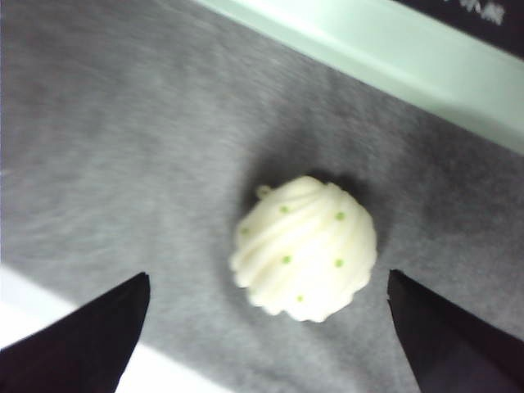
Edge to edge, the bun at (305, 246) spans 6 centimeters.
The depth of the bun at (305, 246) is 14 centimeters.
